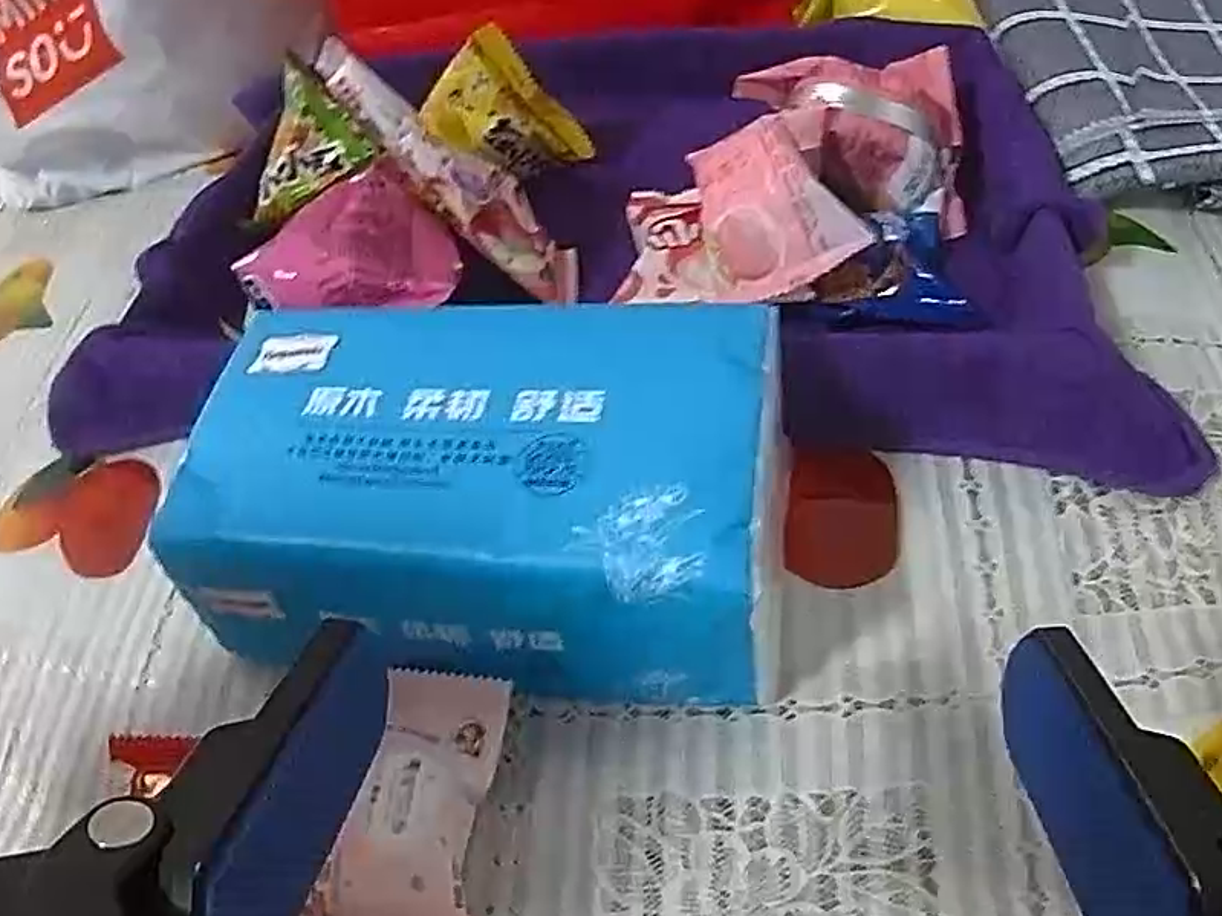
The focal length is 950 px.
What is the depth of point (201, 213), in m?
0.347
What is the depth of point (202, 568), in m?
0.211
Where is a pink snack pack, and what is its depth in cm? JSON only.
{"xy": [389, 887], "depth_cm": 18.1}
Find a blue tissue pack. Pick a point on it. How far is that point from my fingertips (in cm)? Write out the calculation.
Where the fingertips would meet: pixel (699, 647), depth ≈ 12.9 cm
Blue tissue pack: pixel (534, 494), depth ≈ 20.3 cm
Ahead = object depth - fingertip depth = 20.3 - 12.9 = 7.4 cm
Right of the fingertips ≈ -3.5 cm
Down from the fingertips ≈ -1.3 cm
Total distance = √(ahead² + right² + down²) = √(7.4² + (-3.5)² + (-1.3)²) = 8.3 cm
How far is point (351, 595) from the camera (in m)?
0.210
